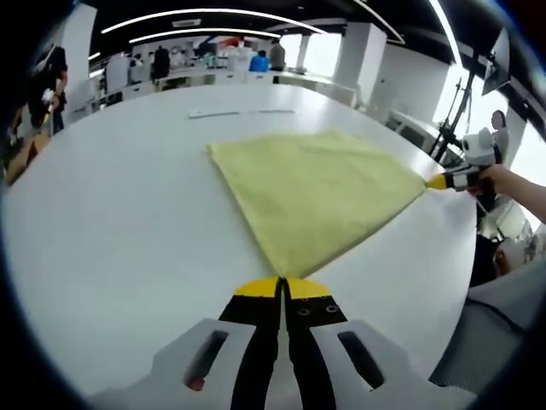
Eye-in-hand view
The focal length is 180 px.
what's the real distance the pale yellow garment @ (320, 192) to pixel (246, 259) 12.1 centimetres
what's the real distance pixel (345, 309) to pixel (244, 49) 263.2 centimetres
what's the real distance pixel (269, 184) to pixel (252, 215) 5.2 centimetres
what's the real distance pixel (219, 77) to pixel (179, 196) 219.2 centimetres
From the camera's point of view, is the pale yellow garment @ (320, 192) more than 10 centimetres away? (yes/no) yes
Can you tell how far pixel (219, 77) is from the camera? 169.4 centimetres
